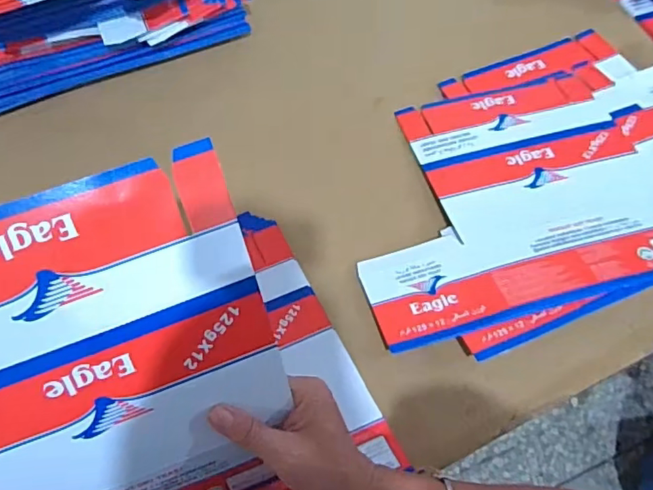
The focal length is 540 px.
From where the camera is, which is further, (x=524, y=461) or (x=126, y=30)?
(x=524, y=461)

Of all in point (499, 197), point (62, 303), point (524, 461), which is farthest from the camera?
point (524, 461)

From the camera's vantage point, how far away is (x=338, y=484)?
1.152 ft

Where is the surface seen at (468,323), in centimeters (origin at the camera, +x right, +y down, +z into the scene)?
(13.2, 7.7, 54.1)

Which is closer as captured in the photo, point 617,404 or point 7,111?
point 7,111

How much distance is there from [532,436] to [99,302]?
1.21m

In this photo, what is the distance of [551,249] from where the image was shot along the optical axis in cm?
58.1

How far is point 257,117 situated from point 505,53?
366mm

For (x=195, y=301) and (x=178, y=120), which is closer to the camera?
(x=195, y=301)

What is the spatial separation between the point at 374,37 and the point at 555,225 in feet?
1.16

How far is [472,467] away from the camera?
122.0 cm

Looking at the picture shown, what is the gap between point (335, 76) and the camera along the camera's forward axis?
0.72 metres

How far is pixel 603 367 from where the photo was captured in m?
0.58

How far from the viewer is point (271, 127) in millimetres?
675

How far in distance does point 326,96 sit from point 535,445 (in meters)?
0.98

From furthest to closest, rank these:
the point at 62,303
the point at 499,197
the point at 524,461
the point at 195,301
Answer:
1. the point at 524,461
2. the point at 499,197
3. the point at 195,301
4. the point at 62,303

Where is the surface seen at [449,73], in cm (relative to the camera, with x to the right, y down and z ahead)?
(15.6, -22.5, 75.5)

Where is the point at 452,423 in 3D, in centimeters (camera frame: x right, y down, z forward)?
(11.4, 16.9, 52.0)

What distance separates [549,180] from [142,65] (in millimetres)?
508

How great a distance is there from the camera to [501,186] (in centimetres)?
63.3

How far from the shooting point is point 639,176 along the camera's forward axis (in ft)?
2.14

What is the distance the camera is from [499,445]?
125.5cm

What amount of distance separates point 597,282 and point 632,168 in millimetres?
177
